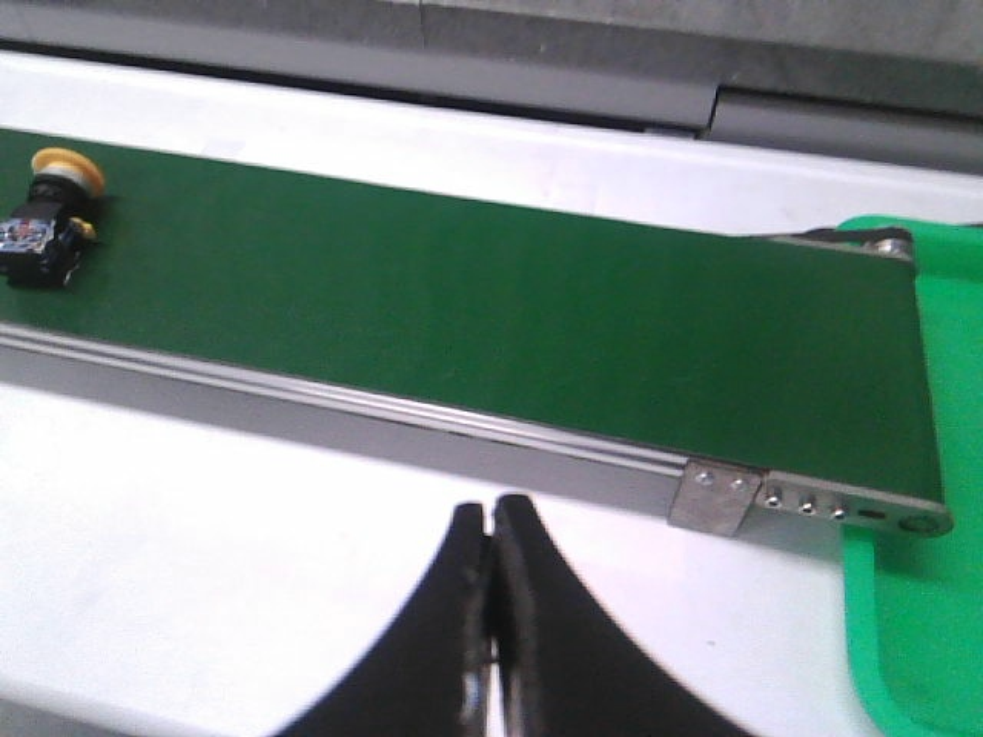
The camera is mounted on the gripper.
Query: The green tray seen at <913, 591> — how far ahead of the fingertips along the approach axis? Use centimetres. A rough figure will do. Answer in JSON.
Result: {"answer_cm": 21}
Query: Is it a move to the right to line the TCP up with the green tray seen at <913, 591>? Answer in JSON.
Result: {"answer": true}
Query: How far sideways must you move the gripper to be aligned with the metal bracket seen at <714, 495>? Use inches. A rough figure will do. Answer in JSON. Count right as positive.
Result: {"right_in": 4}
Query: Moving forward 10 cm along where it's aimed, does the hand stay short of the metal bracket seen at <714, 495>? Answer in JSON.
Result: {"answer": true}
